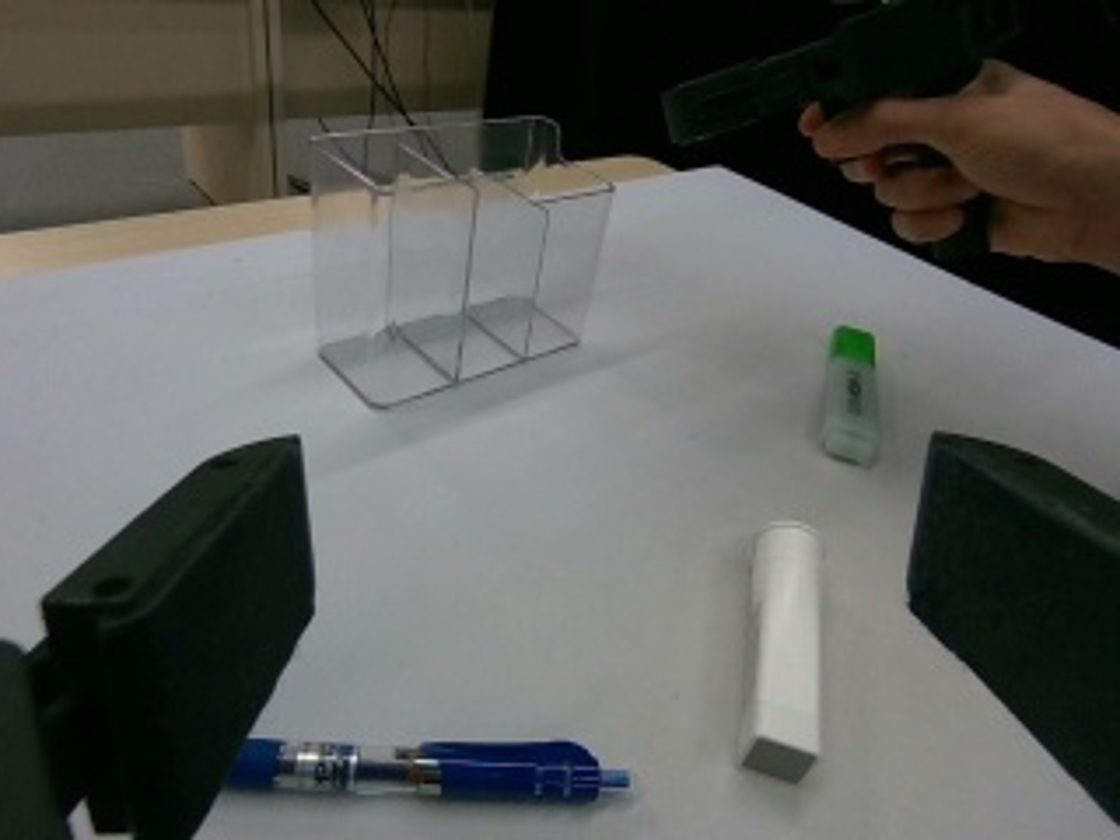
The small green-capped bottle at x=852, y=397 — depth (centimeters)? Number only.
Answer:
37.6
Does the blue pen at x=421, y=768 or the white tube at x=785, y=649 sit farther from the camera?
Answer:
white tube
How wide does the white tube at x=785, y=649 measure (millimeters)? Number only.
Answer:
21
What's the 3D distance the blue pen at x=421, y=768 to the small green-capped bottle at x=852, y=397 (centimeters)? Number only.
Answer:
27.4
